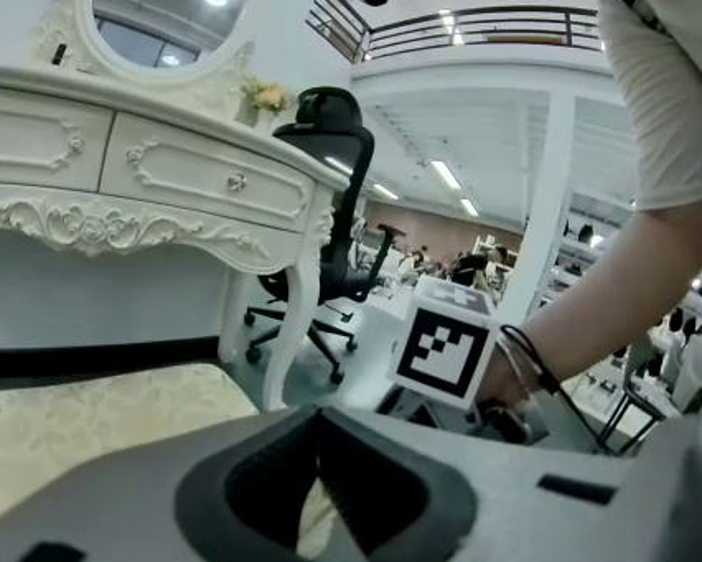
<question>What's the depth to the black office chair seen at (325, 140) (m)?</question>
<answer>Roughly 0.802 m from the viewpoint.</answer>
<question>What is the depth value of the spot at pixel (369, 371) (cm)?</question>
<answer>That's 124.9 cm.</answer>
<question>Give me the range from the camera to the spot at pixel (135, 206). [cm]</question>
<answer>Its depth is about 27.2 cm.</answer>
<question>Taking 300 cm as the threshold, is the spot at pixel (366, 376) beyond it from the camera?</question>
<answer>nope</answer>
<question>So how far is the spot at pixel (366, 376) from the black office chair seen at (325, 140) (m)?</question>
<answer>Roughly 1.058 m in a straight line.</answer>
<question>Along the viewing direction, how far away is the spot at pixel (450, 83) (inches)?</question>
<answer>Looks like 81.9 in.</answer>
